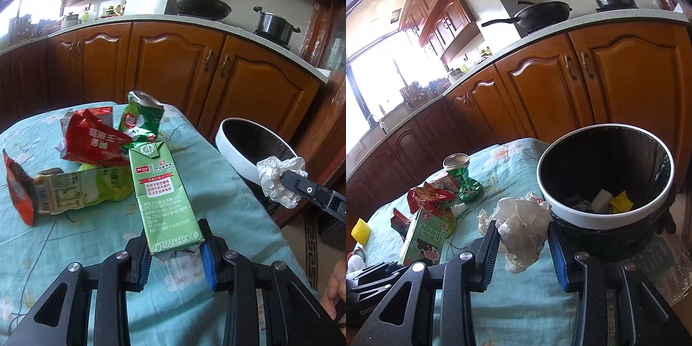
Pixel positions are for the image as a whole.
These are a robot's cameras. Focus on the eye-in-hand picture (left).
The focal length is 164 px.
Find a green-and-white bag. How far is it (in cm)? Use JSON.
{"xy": [80, 189], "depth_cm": 16.6}
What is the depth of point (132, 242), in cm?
9.2
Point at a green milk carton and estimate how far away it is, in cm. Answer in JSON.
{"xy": [163, 197], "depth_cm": 10.3}
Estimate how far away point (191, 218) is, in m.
0.095
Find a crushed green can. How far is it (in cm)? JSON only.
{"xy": [142, 120], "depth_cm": 21.2}
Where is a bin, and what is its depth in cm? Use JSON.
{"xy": [238, 157], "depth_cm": 25.3}
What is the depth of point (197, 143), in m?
0.282
